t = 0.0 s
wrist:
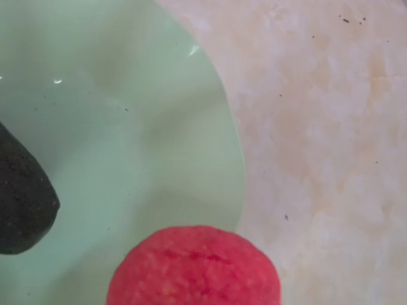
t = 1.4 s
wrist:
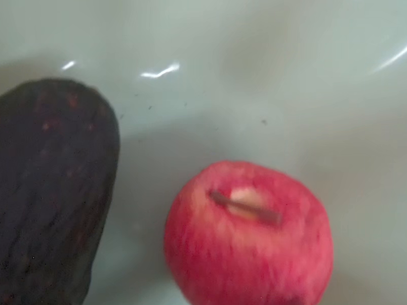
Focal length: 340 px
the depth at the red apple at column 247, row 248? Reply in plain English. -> 9.5 cm, roughly.
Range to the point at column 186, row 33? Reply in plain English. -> The camera is 13.3 cm from the point at column 186, row 33.
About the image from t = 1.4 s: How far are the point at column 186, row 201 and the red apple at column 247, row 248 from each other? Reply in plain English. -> Around 2.3 cm.
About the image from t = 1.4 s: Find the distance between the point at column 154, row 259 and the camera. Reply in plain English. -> 12.7 cm.
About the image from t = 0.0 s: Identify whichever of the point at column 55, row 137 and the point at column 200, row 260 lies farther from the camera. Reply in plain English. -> the point at column 55, row 137
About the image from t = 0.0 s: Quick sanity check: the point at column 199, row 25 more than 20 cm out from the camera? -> Yes.
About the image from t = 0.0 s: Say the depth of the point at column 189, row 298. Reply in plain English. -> It's roughly 7.6 cm from the lens.
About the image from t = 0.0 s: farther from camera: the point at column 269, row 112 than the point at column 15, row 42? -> Yes.
